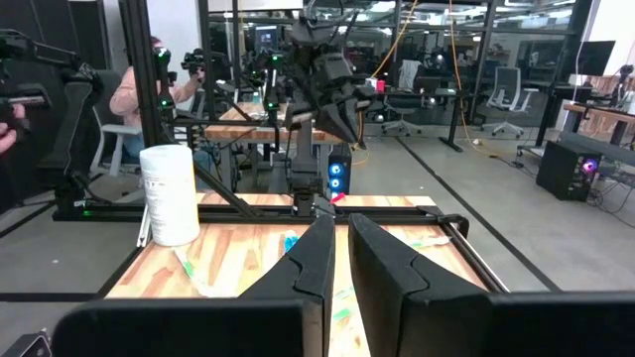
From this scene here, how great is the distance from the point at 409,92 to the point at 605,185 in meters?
2.143

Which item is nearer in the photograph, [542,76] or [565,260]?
[565,260]

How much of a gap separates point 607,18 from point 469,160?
6.760ft

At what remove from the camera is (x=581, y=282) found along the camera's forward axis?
1.818 meters

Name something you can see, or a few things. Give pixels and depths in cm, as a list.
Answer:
- frosted white cup (169,193): 68.7 cm

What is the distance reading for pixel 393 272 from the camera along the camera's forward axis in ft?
0.231

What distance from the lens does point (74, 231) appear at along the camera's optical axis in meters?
2.153

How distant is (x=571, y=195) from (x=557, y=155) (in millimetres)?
389

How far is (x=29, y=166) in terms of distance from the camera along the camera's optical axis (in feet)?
8.705

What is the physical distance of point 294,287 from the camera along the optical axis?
0.062 meters

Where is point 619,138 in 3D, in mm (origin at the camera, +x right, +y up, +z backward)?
(2660, 333, -2781)

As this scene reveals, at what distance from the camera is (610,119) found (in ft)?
8.686

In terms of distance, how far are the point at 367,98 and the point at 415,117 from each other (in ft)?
14.534

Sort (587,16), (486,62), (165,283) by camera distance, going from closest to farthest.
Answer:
(165,283)
(587,16)
(486,62)

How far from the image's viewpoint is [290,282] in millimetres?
64

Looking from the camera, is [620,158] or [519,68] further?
[519,68]

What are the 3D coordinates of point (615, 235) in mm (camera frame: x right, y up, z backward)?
(2184, -425, -2313)

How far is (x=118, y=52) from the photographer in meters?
3.763
